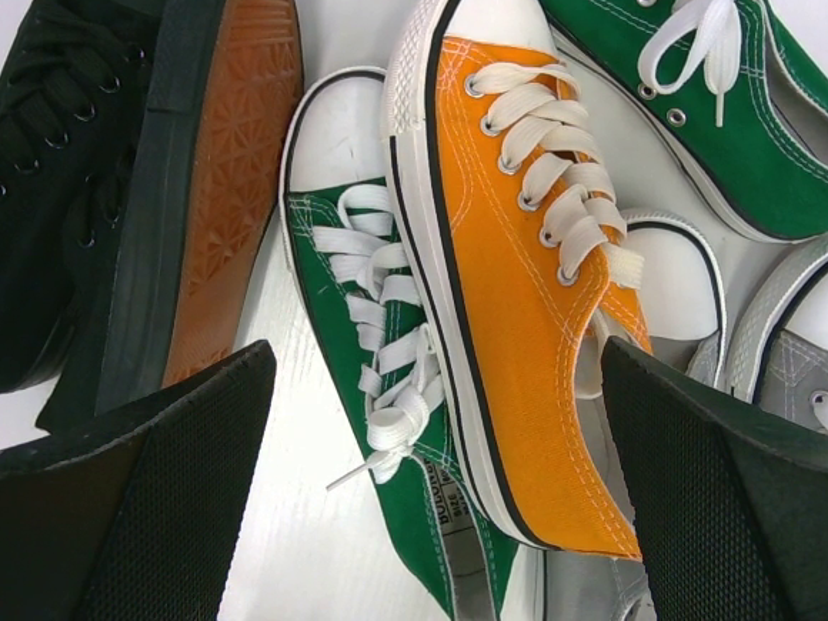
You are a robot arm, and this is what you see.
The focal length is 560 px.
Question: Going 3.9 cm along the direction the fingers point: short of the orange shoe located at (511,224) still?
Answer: yes

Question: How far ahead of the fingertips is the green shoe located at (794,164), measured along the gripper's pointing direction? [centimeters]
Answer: The green shoe located at (794,164) is 10.2 cm ahead.

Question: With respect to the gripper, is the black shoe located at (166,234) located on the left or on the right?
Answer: Looks like left.

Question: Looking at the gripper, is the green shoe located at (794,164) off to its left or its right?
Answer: Right!

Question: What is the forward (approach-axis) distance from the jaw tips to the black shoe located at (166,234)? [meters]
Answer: Looks like 0.065 m.

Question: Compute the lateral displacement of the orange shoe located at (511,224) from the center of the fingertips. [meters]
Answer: 0.029 m right, more or less.

